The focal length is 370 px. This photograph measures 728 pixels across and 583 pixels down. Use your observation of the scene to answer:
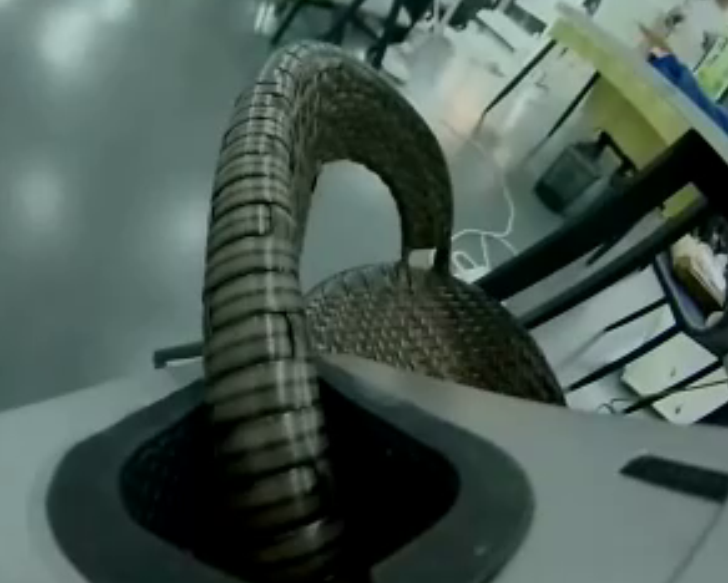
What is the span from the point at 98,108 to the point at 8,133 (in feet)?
0.90

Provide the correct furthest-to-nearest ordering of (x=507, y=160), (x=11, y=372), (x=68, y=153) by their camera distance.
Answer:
(x=507, y=160), (x=68, y=153), (x=11, y=372)

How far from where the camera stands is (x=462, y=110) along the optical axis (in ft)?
6.83

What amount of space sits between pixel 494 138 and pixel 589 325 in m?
1.13

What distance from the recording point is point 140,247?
2.418 ft

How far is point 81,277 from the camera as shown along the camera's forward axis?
0.64m

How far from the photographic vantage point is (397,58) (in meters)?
1.93

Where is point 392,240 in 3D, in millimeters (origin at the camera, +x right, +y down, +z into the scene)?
(92, -157, 1210)

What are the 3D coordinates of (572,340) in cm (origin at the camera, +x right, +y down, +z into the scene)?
(79.8, 21.6, 149.1)

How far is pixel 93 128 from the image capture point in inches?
30.56

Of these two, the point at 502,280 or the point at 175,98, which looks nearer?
the point at 502,280

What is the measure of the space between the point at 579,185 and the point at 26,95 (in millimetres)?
2329

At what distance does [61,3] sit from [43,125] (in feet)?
2.72

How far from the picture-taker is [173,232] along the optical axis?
79.7 cm

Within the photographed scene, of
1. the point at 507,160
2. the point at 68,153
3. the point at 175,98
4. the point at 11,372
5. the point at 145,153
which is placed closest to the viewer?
the point at 11,372

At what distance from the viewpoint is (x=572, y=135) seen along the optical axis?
2968 millimetres

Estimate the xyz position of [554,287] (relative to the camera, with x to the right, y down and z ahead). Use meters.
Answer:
(0.785, 0.014, 1.590)

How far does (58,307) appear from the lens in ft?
1.94

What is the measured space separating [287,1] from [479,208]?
1610mm

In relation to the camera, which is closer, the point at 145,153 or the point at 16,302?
the point at 16,302

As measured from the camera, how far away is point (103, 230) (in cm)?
70.0

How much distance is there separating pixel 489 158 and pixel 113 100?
1.74 m

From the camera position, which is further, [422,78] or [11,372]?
[422,78]
